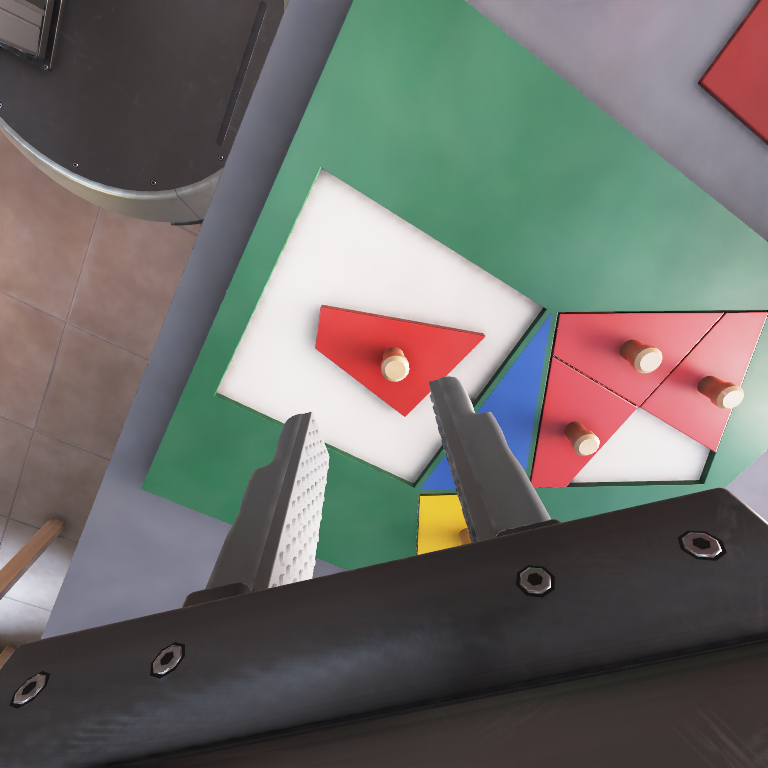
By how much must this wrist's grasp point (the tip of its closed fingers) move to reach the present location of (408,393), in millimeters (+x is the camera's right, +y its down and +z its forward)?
(17, -7, 104)

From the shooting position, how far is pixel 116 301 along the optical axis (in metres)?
0.980

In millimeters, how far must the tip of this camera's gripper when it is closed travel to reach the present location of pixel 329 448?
127

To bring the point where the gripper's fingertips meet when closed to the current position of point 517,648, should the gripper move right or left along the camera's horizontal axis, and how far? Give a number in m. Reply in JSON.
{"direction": "right", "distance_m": 0.017}

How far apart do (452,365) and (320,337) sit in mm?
77

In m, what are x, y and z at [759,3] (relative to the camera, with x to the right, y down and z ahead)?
(0.172, -0.174, 0.197)

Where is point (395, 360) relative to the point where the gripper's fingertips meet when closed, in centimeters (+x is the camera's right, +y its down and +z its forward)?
(0.8, -2.5, 7.4)

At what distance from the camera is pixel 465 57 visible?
0.624ft

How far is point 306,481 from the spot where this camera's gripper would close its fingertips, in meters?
0.040

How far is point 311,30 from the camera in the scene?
0.650 ft

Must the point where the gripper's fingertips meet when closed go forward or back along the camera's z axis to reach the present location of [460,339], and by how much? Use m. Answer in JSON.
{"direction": "forward", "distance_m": 0.091}

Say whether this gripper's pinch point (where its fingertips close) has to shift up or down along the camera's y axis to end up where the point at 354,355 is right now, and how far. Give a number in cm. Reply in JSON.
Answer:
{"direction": "up", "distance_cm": 2.9}

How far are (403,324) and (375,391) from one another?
0.044 metres

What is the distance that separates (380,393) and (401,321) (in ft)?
0.149

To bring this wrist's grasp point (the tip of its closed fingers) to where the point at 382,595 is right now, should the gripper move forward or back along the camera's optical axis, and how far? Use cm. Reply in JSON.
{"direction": "back", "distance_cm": 9.3}

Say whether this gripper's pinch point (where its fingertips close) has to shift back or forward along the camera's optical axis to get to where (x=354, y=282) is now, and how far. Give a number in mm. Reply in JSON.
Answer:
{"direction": "forward", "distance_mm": 82}

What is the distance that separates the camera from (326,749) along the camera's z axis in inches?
1.72

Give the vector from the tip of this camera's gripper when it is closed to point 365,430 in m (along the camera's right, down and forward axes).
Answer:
(-0.009, 0.017, 0.121)

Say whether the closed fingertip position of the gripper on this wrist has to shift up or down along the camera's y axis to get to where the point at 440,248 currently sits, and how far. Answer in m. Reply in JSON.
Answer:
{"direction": "up", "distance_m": 0.085}

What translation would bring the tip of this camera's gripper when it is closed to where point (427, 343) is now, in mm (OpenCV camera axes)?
(27, -36, 92)
